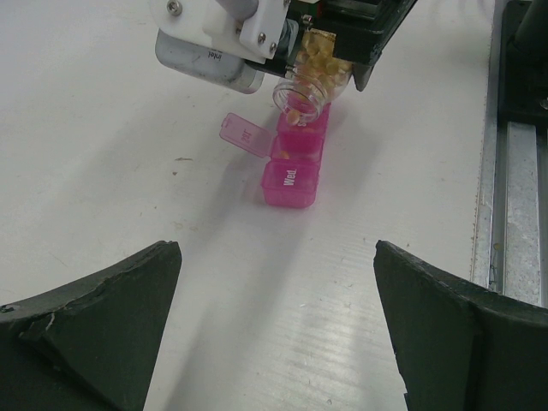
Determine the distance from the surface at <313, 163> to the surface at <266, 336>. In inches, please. 4.8
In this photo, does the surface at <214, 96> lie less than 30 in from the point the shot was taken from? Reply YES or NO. YES
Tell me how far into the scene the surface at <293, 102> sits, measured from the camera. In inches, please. 9.1
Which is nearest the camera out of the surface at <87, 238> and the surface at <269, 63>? surface at <269, 63>
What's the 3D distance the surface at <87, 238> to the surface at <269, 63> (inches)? 8.1
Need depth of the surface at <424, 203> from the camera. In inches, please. 9.6
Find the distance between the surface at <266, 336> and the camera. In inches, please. 7.9
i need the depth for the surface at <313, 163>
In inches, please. 9.7
